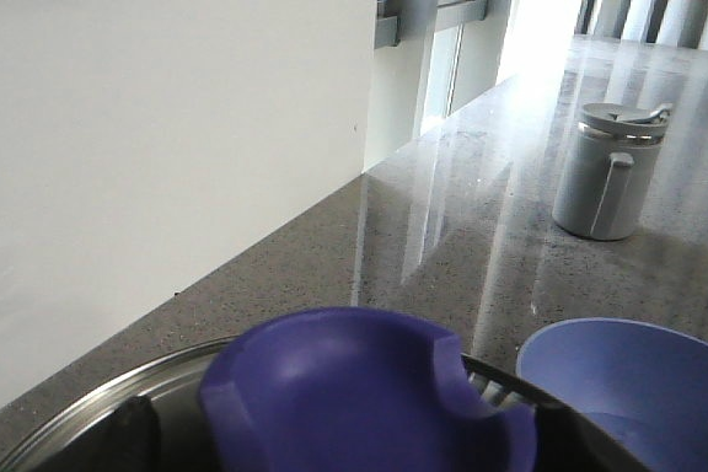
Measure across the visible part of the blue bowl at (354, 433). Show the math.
Actual size ≈ 5.6 cm
Edges: (213, 430), (534, 430)
Size in the image = 534 − 213 = 321 px
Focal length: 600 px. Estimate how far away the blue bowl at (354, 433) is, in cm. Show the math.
Distance from the camera = focal length × actual size / size in the image = 600 × 5.6 / 321 = 10.5 cm
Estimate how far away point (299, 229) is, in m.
0.60
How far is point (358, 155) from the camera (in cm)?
72.9
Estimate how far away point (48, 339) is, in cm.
37.5
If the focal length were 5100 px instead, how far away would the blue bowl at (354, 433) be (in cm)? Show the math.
Distance from the camera = focal length × actual size / size in the image = 5100 × 5.6 / 321 = 89.0 cm
